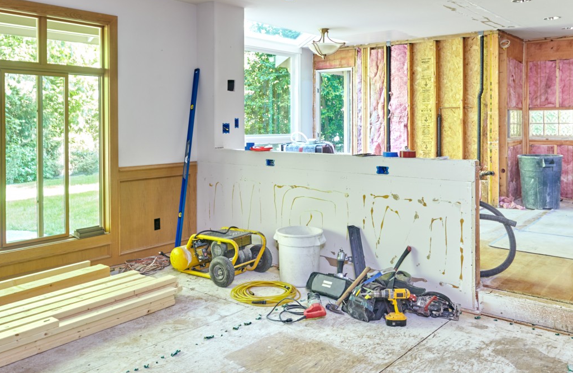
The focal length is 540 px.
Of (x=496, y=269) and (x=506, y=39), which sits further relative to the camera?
(x=506, y=39)

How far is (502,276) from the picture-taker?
4.91 m

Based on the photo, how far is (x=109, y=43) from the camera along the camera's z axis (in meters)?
5.45

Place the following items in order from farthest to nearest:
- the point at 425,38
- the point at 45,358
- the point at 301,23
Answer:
the point at 425,38 → the point at 301,23 → the point at 45,358

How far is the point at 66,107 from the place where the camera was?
5.25 metres

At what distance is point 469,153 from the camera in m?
9.04

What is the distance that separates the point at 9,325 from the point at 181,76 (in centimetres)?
346

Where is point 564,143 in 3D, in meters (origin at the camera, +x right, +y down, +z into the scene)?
(4.60, -0.72, 9.13)

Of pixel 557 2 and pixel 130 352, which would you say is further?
pixel 557 2

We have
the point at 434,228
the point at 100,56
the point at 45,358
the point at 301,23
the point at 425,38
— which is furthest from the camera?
the point at 425,38

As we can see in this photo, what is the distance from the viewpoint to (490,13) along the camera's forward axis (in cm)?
701

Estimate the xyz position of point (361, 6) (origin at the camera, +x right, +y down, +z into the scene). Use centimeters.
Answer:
(89, -219, 653)

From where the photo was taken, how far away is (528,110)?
941cm

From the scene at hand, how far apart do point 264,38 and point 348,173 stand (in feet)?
16.3

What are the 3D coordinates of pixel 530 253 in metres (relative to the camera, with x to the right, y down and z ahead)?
(2.51, 0.69, 5.68)

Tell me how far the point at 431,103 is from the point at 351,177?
4756mm

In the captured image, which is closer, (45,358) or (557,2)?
(45,358)

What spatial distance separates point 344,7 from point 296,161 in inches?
89.6

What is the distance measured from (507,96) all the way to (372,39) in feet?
7.74

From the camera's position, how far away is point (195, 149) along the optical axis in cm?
646

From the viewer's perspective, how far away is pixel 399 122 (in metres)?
9.73

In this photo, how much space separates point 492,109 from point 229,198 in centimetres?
482

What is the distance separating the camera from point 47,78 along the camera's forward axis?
5.10 m
